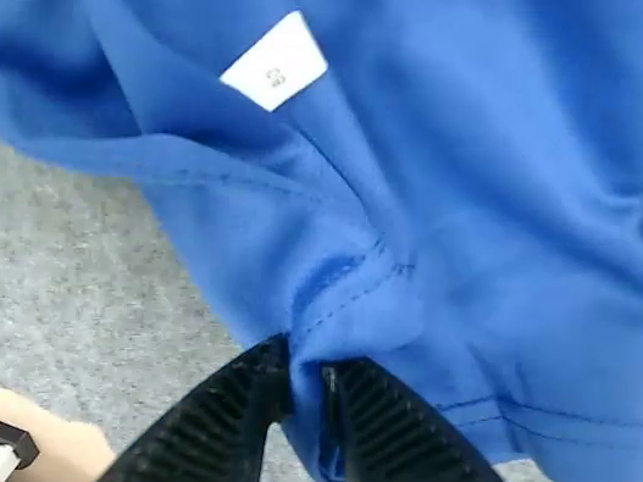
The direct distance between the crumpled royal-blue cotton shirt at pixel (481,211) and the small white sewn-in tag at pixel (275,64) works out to 6.2 cm.
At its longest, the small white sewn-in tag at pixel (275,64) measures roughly 2.1 cm.
